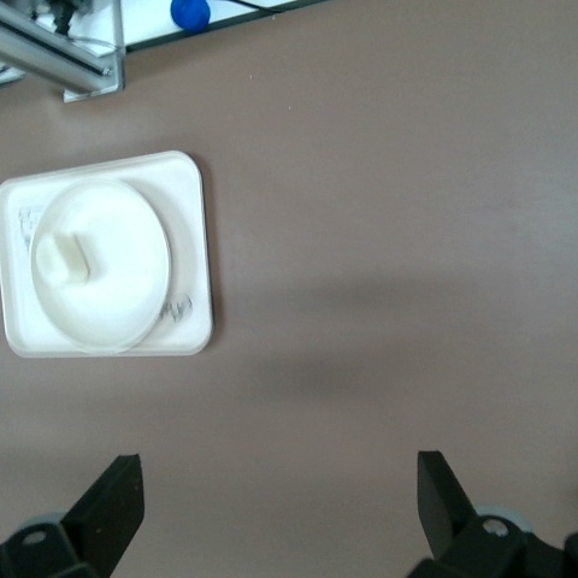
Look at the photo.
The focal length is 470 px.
Can you confirm the plate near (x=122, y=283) lies to the right of the end effector?
(a) Yes
(b) No
b
Looking at this wrist-camera photo, should the end effector go up or down to be pointed right at the plate?
(a) down
(b) up
b
Is the tray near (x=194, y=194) still farther away than 7 inches along the line the tool tip is pointing?
(a) Yes
(b) No
a
In which lateral direction, left or right, does the tray sit relative to the gripper?
(a) left
(b) right
a
Work out whether, in its camera frame, the gripper shifts up or down to point straight at the tray.
(a) down
(b) up
b
